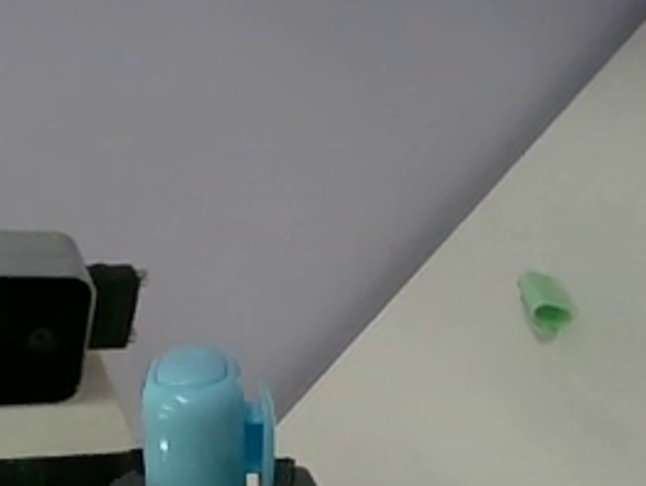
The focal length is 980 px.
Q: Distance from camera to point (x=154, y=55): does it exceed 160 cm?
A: No.
